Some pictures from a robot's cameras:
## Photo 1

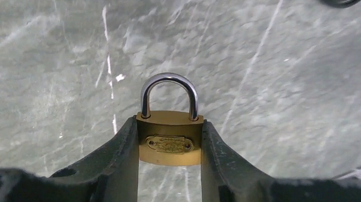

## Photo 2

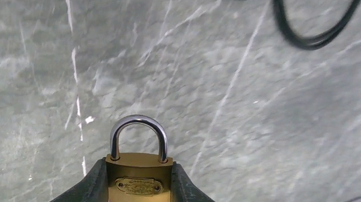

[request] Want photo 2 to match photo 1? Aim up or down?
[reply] down
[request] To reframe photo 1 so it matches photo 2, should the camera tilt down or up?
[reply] up
